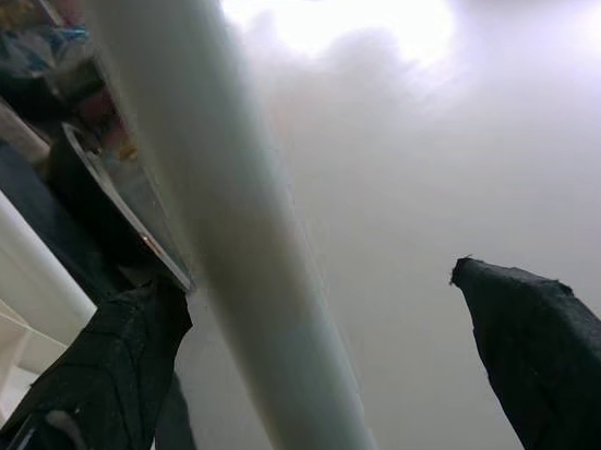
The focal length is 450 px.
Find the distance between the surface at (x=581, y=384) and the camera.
approx. 6.6 cm
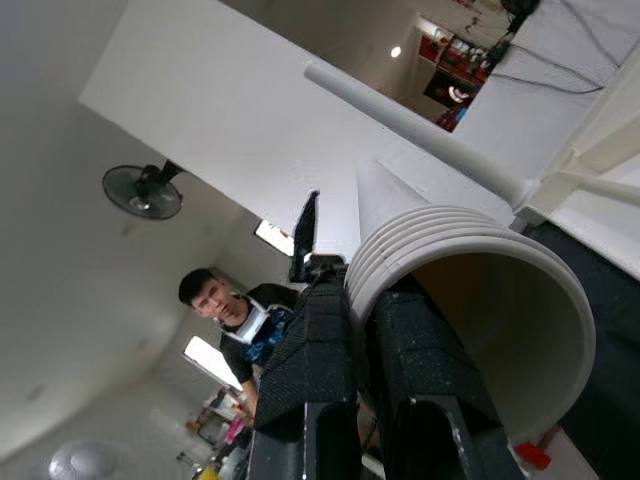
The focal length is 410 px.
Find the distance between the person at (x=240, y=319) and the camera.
approx. 138.2 cm
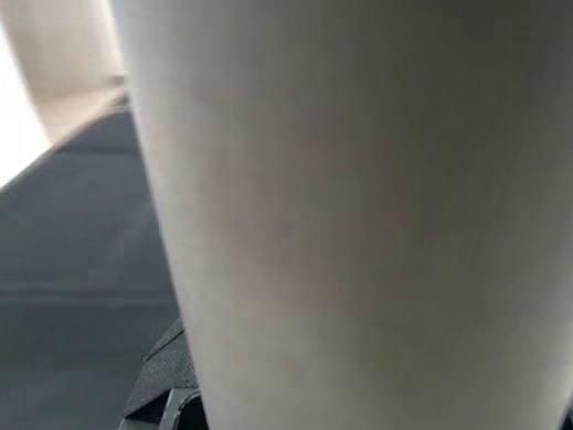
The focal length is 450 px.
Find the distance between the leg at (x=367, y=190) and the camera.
approx. 4.0 cm
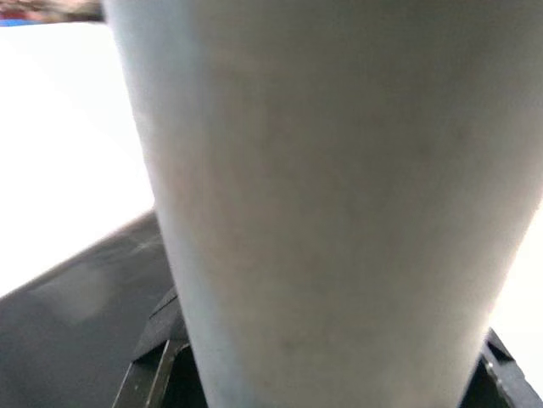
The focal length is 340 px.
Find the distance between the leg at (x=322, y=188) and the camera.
approx. 3.9 cm
